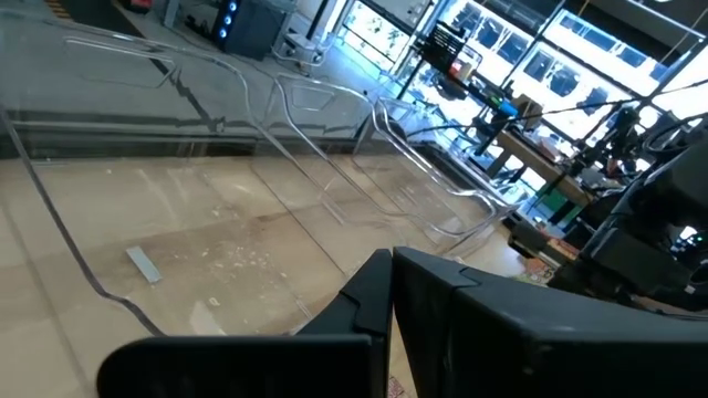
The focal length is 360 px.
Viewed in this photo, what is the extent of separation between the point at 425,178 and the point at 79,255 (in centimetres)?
54.7

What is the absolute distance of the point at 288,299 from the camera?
287mm

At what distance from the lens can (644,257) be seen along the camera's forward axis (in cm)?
30.5

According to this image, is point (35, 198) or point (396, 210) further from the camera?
point (396, 210)

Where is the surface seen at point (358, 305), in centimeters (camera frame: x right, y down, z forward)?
(0.0, 2.0, 6.8)

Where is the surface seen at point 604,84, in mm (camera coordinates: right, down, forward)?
(1587, -757, 2273)

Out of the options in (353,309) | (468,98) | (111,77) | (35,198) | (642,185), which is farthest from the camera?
(468,98)

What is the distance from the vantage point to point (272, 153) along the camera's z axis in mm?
453

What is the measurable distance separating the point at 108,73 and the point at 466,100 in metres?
2.17

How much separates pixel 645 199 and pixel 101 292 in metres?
0.43

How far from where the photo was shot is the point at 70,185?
26.6cm

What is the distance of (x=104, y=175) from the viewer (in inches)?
11.43

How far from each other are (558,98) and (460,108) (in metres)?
0.73

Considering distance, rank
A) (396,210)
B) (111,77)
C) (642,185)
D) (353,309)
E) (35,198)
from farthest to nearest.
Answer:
(396,210) → (642,185) → (111,77) → (35,198) → (353,309)

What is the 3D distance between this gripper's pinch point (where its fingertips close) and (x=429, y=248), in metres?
0.38

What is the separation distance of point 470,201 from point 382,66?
2.20 m

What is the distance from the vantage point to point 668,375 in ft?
0.12

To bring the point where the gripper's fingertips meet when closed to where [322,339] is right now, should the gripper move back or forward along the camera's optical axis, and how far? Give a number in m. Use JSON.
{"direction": "back", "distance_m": 0.075}

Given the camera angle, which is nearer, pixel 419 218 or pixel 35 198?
pixel 35 198

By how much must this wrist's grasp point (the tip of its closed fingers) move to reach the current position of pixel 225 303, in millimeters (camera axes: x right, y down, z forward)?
(-104, 53, 145)

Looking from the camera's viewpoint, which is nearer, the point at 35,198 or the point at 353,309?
the point at 353,309

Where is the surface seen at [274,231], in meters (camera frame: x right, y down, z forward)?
(-0.079, 0.028, 0.346)

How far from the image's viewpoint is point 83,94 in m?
0.28

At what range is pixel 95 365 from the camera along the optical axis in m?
0.19

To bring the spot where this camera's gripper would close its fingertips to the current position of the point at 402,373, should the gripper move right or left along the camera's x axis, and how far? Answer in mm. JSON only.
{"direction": "right", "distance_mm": 26}

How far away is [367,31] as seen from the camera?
2700 millimetres

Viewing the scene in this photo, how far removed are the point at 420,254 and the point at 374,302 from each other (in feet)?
0.10
